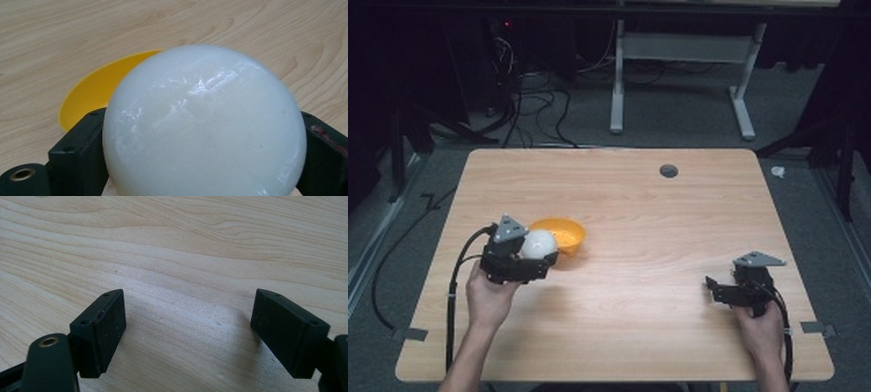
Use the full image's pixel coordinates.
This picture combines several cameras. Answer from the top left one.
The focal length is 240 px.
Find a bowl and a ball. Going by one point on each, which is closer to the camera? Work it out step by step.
Bowl: at (96, 89), depth: about 19.6 cm
Ball: at (203, 139), depth: about 6.8 cm
Depths: 6.8 < 19.6
Closer: ball
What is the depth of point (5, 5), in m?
0.324
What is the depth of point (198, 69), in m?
0.075
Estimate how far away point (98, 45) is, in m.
0.288
